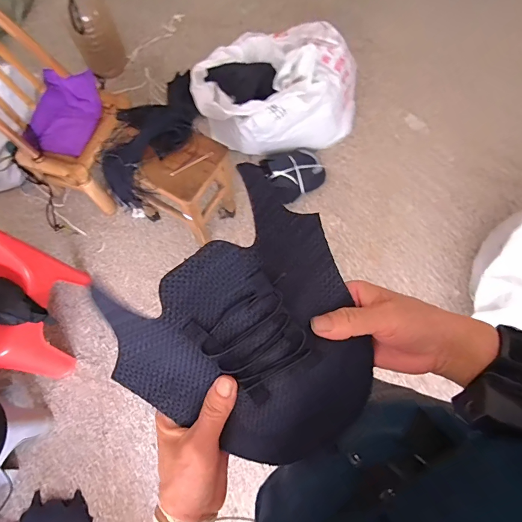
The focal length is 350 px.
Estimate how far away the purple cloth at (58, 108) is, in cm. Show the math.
Edge pixels: (50, 69), (51, 153)
Actual span: about 31.0 cm
Apparent span = sqrt((51 - 50)^2 + (153 - 69)^2) = 84 px
Distance from the camera = focal length * actual span / apparent span = 350 * 31.0 / 84 = 129.2 cm
